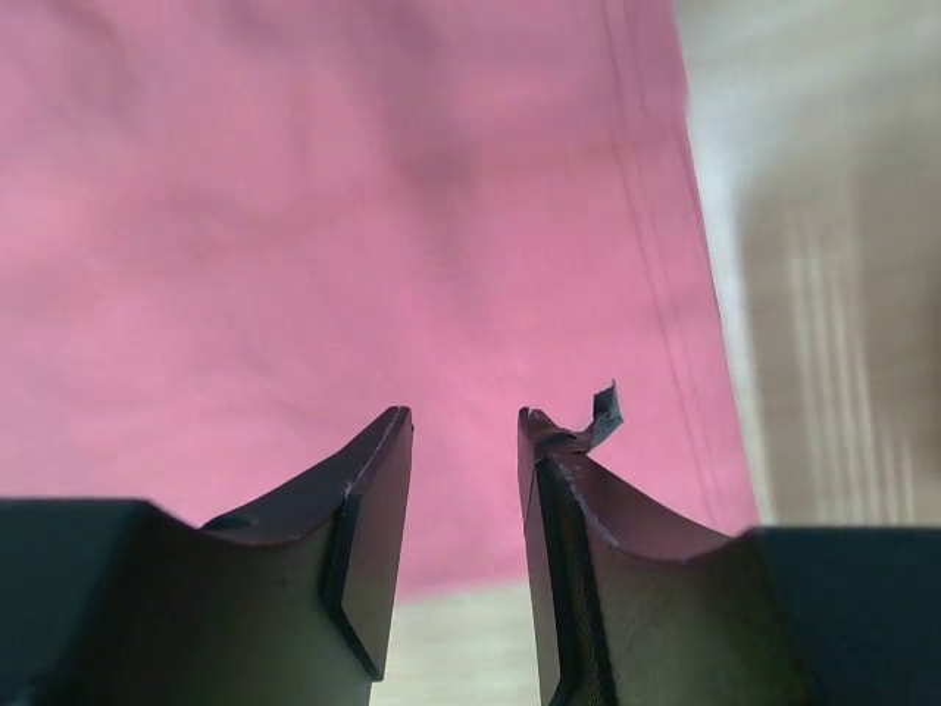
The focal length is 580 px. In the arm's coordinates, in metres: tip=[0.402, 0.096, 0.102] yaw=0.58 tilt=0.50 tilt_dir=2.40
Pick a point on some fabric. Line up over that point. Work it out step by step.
Fabric: at (291, 219)
Spot straight below the gripper: (495, 313)
Error right in the picture: about -0.080 m
Error up in the picture: about 0.035 m
Picture right, in the arm's axes = (cos(yaw), sin(yaw)) = (cos(0.58), sin(0.58)) = (0.836, 0.548)
Picture up, in the arm's axes = (-sin(yaw), cos(yaw)) = (-0.548, 0.836)
Move = error right * picture right + error up * picture up = -0.080 * (0.836, 0.548) + 0.035 * (-0.548, 0.836) = (-0.086, -0.015) m
Target = tip + move = (0.402, 0.096) + (-0.086, -0.015) = (0.316, 0.081) m
Length of the move = sqrt((-0.086)^2 + (-0.015)^2) = 0.087 m
Lined up already (within 0.02 m)? 0.087 >= 0.02, so no
